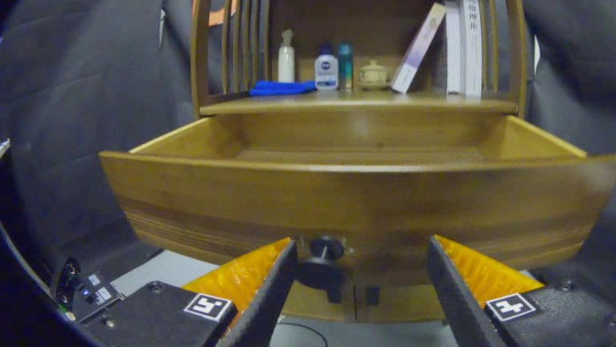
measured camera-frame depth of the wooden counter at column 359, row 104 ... 34.1 centimetres
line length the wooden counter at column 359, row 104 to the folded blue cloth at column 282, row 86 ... 27.8 centimetres
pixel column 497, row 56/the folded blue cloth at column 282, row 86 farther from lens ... The folded blue cloth at column 282, row 86
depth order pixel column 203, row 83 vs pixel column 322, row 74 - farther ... Pixel column 322, row 74
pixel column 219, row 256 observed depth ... 20.3 centimetres
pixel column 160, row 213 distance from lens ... 20.5 centimetres
